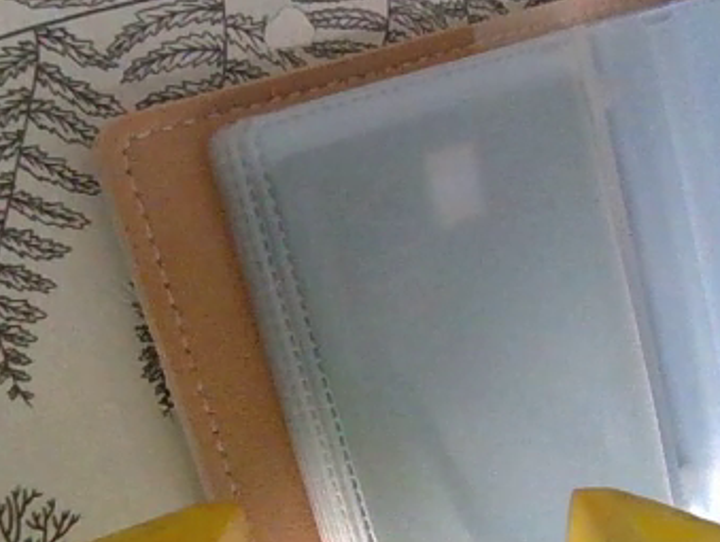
pixel [376, 94] z-depth (centimeters): 10.8
camera proximity pixel [716, 424] vs pixel [94, 273]: pixel [94, 273]
straight-line distance pixel [716, 424] to pixel [362, 328] (centimeters): 7.4
